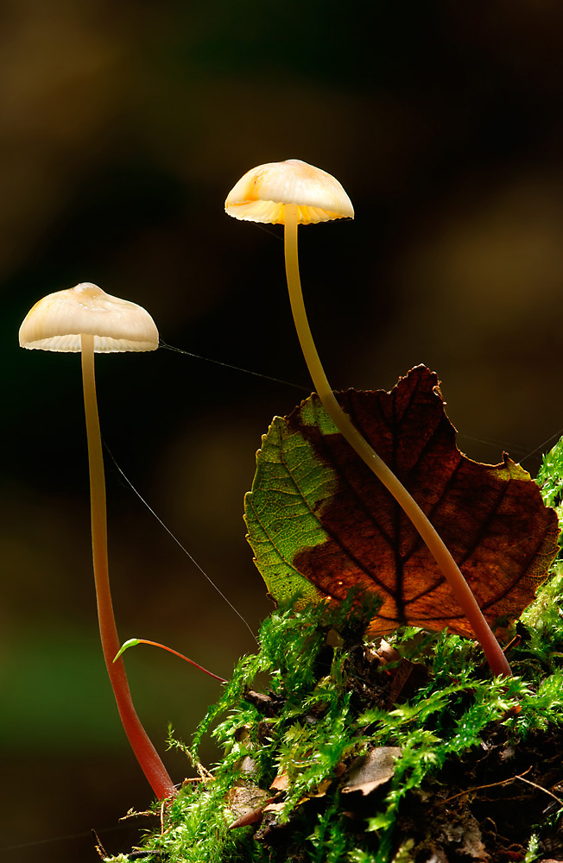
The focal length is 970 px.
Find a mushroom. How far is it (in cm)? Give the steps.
Pixel: (325, 204)
Opposite edges: (262, 166), (494, 673)
Apparent size = √((494 - 262)² + (673 - 166)²) = 558 px
True size ≈ 6.6 cm
Distance from the camera = focal length × true size / apparent size = 970 × 6.6 / 558 = 11.5 cm
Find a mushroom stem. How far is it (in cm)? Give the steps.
Pixel: (377, 462)
Opposite edges: (287, 204), (498, 673)
Apparent size = √((498 - 287)² + (673 - 204)²) = 514 px
True size ≈ 6.0 cm
Distance from the camera = focal length × true size / apparent size = 970 × 6.0 / 514 = 11.3 cm
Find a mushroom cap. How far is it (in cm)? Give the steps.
Pixel: (89, 321)
Opposite edges: (23, 321), (154, 324)
Apparent size = √((154 - 23)² + (324 - 321)²) = 131 px
True size ≈ 1.8 cm
Distance from the camera = focal length × true size / apparent size = 970 × 1.8 / 131 = 13.3 cm
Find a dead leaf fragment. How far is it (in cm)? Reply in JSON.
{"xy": [371, 770], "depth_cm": 11.0}
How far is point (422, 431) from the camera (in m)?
0.119
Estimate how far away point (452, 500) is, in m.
0.121
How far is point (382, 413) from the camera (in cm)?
11.9
